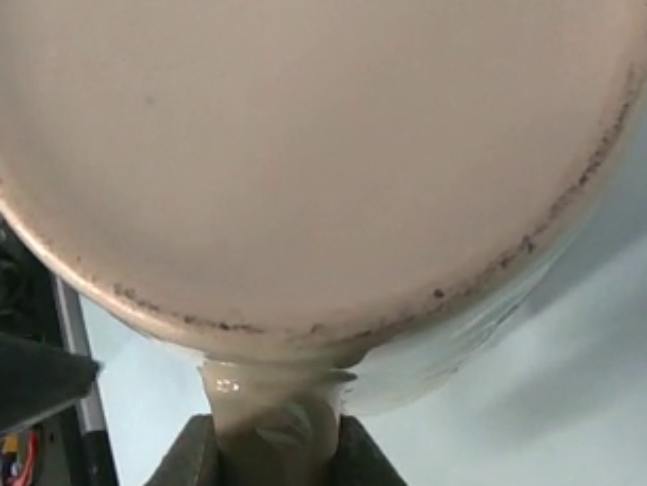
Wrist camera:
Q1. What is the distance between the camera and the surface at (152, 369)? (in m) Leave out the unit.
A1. 0.371

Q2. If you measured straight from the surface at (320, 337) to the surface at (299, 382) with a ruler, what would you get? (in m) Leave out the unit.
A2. 0.017

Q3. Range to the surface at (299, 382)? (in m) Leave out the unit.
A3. 0.098

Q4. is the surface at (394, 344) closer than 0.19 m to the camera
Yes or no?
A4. yes

